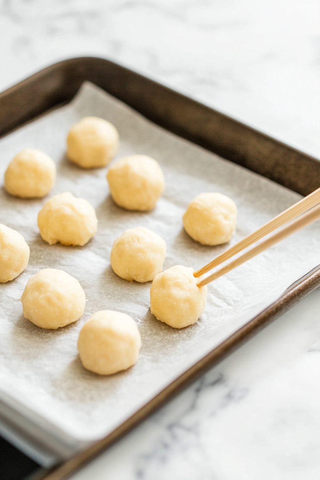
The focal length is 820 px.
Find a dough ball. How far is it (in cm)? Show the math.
Location: (53, 299)
Opposite edges: (20, 298), (85, 299)
Apparent size = √((85 - 20)² + (299 - 298)²) = 65 px
True size ≈ 3.5 cm
Depth = focal length · true size / apparent size = 820 · 3.5 / 65 = 44.2 cm
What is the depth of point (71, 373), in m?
0.423
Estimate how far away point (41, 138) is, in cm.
57.3
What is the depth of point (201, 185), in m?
0.543
